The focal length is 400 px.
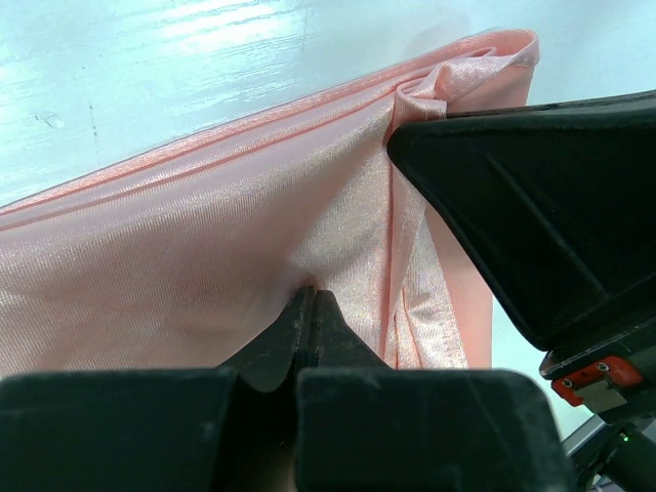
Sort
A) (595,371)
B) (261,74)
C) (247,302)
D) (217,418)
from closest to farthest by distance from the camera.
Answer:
(217,418)
(595,371)
(261,74)
(247,302)

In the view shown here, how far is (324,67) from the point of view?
122 mm

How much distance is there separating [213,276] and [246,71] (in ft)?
0.200

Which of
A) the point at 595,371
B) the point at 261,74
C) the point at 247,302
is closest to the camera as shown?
the point at 595,371

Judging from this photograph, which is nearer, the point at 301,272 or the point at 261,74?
the point at 261,74

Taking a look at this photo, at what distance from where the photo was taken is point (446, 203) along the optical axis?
128mm

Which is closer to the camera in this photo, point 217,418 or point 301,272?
point 217,418

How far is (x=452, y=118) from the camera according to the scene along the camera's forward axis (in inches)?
5.24

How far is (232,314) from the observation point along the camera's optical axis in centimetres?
13.5

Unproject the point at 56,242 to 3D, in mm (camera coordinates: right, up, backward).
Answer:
(-69, 2, -99)

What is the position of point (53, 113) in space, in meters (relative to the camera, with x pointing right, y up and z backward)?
(-0.065, 0.033, -0.094)

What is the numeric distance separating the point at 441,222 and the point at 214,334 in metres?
0.099

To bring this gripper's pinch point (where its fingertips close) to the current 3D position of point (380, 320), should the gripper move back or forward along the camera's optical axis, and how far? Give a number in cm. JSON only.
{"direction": "forward", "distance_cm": 2.0}

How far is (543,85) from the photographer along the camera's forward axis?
174 mm

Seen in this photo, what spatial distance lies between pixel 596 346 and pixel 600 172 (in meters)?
0.041

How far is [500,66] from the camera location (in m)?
0.135

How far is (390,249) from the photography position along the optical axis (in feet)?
0.521

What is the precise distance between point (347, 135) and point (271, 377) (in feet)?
0.281

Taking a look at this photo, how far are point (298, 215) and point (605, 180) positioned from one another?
0.280ft

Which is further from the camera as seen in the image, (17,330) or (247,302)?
(247,302)

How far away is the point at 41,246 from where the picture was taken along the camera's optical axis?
0.098 m

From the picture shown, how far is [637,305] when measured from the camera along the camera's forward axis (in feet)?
0.296

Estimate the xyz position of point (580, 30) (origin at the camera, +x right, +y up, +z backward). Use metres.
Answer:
(0.108, 0.096, -0.172)

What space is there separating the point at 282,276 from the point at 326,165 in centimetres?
4.1

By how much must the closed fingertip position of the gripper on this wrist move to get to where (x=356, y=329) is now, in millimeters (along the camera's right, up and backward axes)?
(16, -16, -16)

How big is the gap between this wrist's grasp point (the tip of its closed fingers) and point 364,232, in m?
0.030

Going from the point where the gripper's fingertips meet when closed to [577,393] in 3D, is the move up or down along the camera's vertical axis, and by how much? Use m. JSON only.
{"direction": "down", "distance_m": 0.018}
